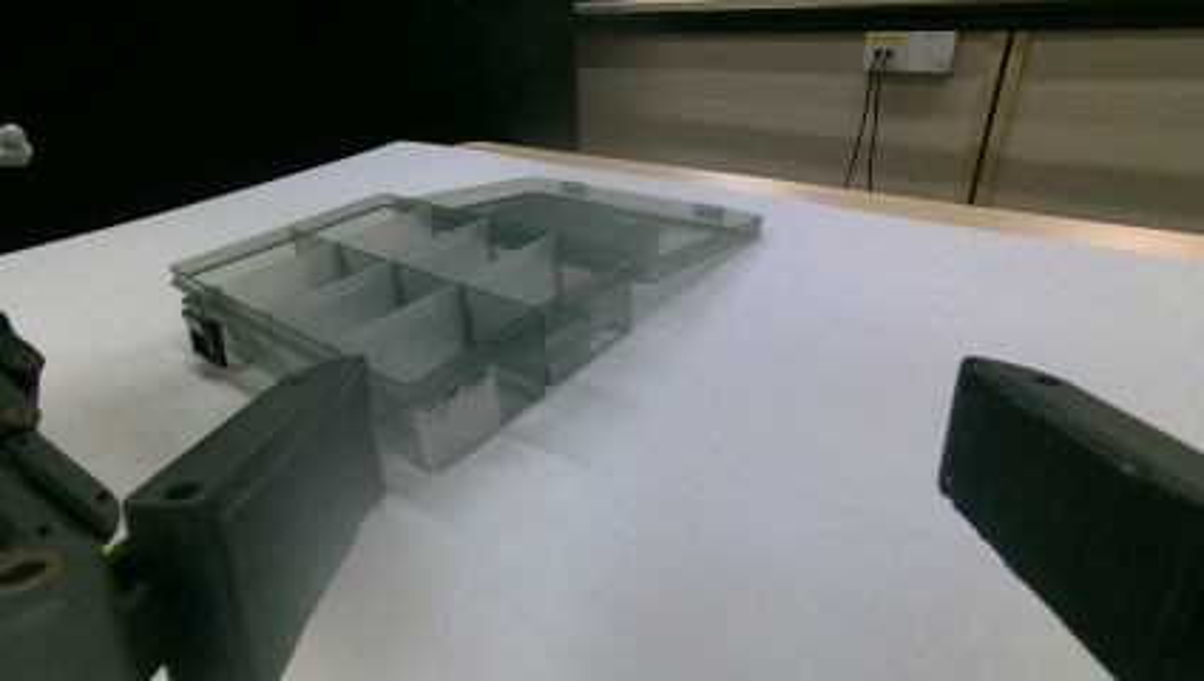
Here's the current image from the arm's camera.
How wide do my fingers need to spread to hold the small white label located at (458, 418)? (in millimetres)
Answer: 32 mm
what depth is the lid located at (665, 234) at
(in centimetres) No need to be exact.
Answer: 40 cm
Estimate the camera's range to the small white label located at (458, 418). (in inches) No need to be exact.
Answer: 9 in
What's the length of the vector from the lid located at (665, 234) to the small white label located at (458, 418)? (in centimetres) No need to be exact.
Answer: 23 cm
